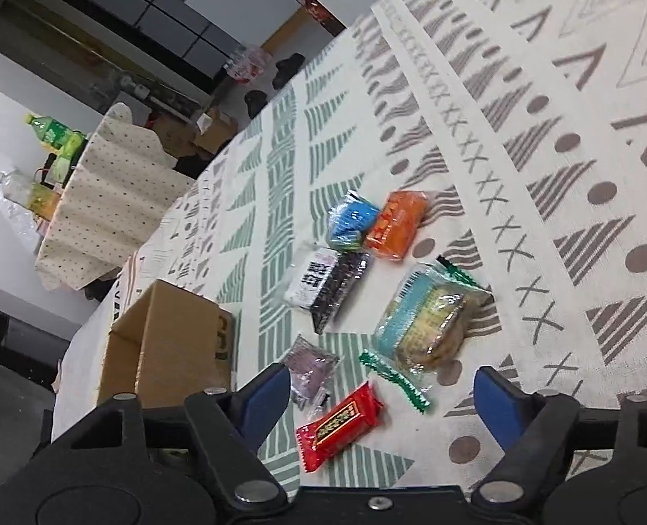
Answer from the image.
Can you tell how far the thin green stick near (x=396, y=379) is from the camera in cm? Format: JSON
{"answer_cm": 23.6}
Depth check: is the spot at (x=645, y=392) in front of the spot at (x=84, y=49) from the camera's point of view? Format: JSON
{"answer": true}
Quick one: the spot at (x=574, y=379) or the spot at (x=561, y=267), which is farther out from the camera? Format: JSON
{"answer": "spot at (x=561, y=267)"}
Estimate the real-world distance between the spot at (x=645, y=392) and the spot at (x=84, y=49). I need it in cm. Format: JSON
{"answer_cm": 374.9}
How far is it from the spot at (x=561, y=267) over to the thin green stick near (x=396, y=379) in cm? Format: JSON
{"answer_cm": 11.4}
